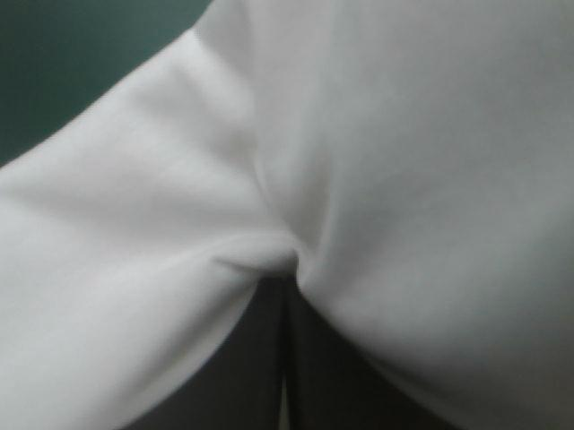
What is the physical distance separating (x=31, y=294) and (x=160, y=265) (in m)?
0.035

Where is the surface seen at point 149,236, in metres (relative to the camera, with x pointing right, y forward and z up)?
(-0.037, 0.122, -0.012)

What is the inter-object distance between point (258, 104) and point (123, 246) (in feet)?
0.178

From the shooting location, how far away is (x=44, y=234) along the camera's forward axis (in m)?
0.122

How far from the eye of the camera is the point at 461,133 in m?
0.119

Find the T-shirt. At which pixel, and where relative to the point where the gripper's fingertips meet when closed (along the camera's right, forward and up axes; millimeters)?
[404, 178], offset (30, -2, 35)

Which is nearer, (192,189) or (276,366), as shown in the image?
(276,366)

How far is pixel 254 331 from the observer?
0.088m

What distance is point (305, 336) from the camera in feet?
0.284

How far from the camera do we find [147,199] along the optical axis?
12.2 centimetres

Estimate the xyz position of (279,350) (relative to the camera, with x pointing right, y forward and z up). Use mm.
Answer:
(-1, 89, -32)

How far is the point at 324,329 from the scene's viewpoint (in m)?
0.089

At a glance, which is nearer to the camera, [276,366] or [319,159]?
[276,366]

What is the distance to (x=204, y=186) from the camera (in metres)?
0.120

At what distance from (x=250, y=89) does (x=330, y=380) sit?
0.269 feet

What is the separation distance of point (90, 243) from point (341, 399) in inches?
3.35

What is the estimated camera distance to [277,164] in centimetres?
12.2
